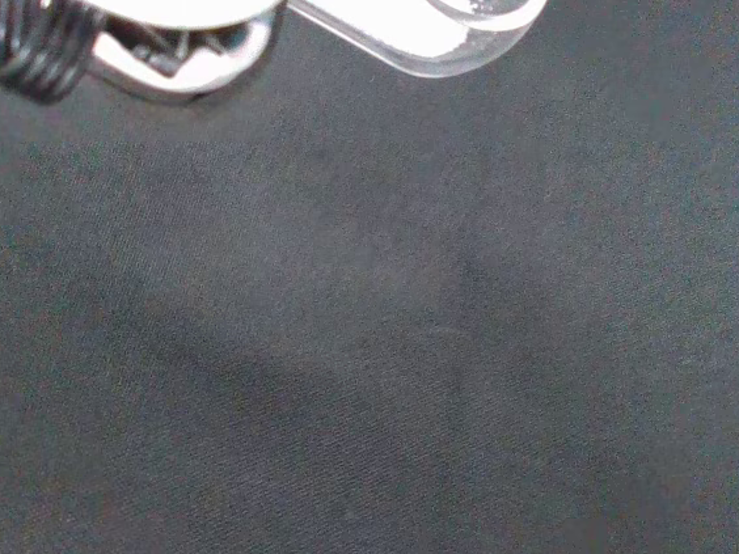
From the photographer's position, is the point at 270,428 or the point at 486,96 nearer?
the point at 270,428

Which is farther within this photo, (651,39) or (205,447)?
(651,39)

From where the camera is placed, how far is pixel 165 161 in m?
0.191

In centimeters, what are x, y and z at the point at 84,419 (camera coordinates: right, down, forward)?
(-5.7, 2.9, 16.1)

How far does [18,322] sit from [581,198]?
0.508 ft

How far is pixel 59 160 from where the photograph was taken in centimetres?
18.2

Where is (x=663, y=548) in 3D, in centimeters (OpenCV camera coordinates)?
(7.2, 6.7, 19.9)

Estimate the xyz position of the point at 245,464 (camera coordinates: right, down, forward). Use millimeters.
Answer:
(-26, 40, 169)

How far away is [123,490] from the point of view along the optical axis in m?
0.158

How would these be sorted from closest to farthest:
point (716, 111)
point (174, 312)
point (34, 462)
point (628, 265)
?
point (34, 462), point (174, 312), point (628, 265), point (716, 111)

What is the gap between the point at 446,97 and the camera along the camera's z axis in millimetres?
232

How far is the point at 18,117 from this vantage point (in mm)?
182

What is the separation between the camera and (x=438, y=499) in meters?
0.182

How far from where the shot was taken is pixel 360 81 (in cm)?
22.3

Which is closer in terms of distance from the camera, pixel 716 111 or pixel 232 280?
pixel 232 280

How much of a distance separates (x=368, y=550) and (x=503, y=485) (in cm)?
3.8

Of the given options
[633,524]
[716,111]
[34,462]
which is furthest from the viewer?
[716,111]

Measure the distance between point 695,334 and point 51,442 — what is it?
172 mm

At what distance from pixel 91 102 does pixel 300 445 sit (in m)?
0.094

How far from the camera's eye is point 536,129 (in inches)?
9.47

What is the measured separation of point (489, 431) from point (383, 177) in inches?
2.81

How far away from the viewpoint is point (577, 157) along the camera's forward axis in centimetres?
24.2
